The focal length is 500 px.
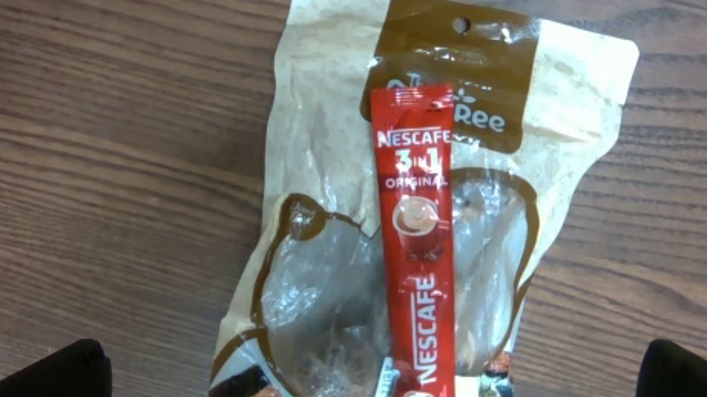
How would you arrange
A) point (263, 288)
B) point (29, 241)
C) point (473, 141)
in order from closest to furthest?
point (473, 141)
point (263, 288)
point (29, 241)

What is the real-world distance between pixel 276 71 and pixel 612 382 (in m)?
0.23

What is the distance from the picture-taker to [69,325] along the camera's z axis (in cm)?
26.3

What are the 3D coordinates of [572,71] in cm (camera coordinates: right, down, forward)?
(9.7, -5.6, 21.6)

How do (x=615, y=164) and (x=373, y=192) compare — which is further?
(x=615, y=164)

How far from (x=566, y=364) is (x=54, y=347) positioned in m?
0.27

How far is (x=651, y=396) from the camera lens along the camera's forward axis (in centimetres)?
8.1

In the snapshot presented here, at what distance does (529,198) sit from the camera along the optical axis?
219 mm

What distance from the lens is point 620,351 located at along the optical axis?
0.24m

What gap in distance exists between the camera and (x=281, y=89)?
22.3 cm

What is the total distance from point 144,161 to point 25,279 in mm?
92

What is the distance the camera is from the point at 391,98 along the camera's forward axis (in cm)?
20.1

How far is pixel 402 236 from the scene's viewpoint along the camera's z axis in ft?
0.67

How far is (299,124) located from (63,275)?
0.15 m

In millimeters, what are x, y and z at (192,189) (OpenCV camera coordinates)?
(-79, -5, 246)

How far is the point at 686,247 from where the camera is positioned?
0.771ft

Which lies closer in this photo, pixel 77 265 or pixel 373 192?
pixel 373 192

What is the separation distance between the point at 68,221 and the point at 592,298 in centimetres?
26.5

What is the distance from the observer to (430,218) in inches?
7.99

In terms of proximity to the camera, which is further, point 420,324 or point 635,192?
point 635,192

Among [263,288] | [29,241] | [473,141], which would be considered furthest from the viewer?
[29,241]

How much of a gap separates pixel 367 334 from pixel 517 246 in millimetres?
79

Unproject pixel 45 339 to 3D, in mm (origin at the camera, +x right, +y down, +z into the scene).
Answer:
(-163, 75, 266)
